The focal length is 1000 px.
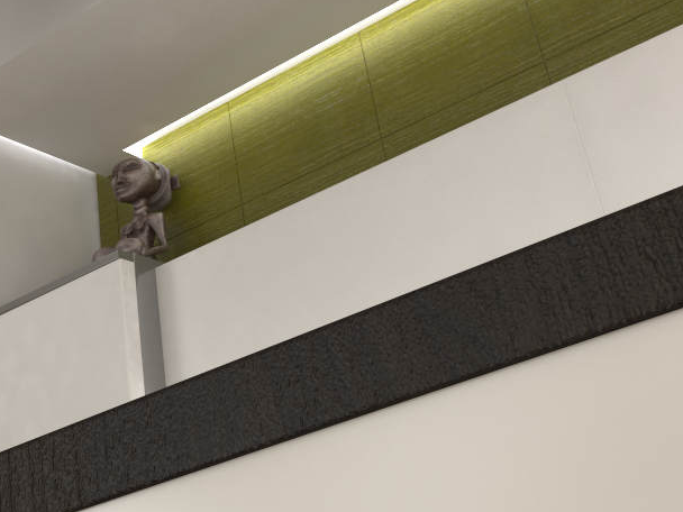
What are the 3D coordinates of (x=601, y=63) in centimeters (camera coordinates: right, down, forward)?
(57, -42, 214)

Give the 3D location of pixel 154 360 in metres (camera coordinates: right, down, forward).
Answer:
(-0.49, 0.27, 2.64)

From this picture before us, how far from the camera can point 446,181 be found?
2299 millimetres

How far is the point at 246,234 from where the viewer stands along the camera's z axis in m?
2.61

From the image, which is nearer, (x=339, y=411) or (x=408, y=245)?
(x=339, y=411)

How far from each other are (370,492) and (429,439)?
0.14 ft

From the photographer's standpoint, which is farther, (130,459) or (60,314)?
(60,314)

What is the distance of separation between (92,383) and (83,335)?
0.14 meters

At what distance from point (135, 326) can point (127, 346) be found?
0.07 m

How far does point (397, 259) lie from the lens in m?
2.33

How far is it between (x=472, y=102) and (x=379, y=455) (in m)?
2.28

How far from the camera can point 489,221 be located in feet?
7.25

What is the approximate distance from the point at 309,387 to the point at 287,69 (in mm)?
2668

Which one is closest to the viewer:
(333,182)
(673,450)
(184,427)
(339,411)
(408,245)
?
(673,450)

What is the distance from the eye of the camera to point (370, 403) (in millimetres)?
522

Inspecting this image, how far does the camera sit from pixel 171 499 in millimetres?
590

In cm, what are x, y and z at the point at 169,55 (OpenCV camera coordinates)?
(-50, -58, 289)

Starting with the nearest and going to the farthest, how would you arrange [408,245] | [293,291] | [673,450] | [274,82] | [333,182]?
[673,450] < [408,245] < [293,291] < [333,182] < [274,82]

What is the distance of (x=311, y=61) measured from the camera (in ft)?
10.1

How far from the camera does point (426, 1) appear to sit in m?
2.88

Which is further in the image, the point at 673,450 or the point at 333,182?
the point at 333,182

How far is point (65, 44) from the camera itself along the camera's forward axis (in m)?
2.76

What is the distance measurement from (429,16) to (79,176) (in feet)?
4.50
